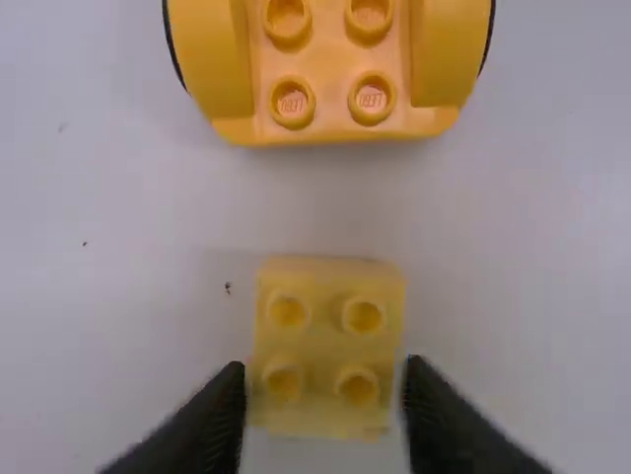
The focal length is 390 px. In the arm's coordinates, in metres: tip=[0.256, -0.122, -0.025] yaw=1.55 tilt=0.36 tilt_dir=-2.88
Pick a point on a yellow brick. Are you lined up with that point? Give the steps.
Yellow brick: pixel (330, 346)
Where the gripper would land: (325, 380)
Gap right in the picture ≈ 0.003 m
Gap up in the picture ≈ 0.012 m
Picture right, in the arm's axes = (cos(yaw), sin(yaw)) = (cos(1.55), sin(1.55)) = (0.021, 1.000)
Picture up, in the arm's axes = (-sin(yaw), cos(yaw)) = (-1.000, 0.021)
Move = gap right × picture right + gap up × picture up = 0.003 × (0.021, 1.000) + 0.012 × (-1.000, 0.021) = (-0.012, 0.003) m
Goal = tip + move = (0.256, -0.122) + (-0.012, 0.003) = (0.244, -0.119) m
Length of the move = √((-0.012)² + 0.003²) = 0.012 m
Lined up (within 0.02 m)? 0.012 < 0.02, so yes
